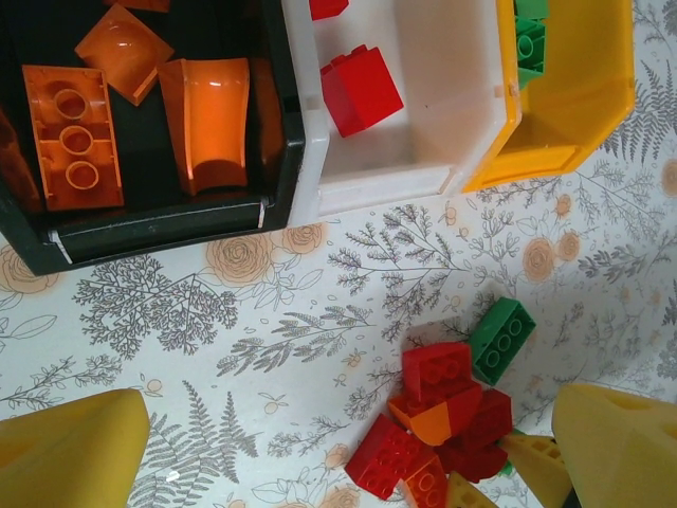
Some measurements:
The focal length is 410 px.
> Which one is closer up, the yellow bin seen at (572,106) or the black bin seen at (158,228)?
Should be the black bin.
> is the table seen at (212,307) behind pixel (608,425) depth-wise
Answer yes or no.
yes
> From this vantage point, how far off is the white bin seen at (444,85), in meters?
Roughly 0.253 m from the viewpoint.
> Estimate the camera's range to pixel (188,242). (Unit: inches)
About 8.1 in.
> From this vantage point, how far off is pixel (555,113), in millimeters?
I'd estimate 318 mm.
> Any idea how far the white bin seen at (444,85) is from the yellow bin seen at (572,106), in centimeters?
It's about 12.1 cm.
